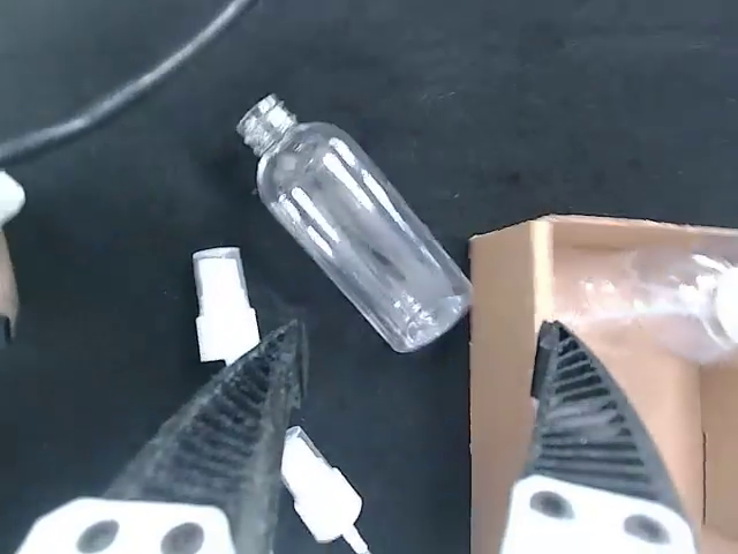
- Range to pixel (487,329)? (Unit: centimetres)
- Measured from the camera, pixel (487,329) is 23.1 centimeters away.
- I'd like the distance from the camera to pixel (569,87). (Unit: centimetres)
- From where the picture was taken, pixel (569,87) is about 29.1 centimeters away.
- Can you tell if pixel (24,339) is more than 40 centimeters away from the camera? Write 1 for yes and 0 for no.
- 0
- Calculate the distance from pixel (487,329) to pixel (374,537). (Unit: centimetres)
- Going straight from pixel (487,329) to pixel (374,537) covers 10.3 centimeters.
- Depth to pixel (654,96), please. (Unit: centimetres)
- The depth of pixel (654,96) is 31.2 centimeters.
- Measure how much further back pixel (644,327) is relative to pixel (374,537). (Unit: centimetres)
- The front-to-back separation from pixel (374,537) back to pixel (644,327) is 5.4 centimeters.
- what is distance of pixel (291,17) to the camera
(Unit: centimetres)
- Pixel (291,17) is at a depth of 23.7 centimeters.
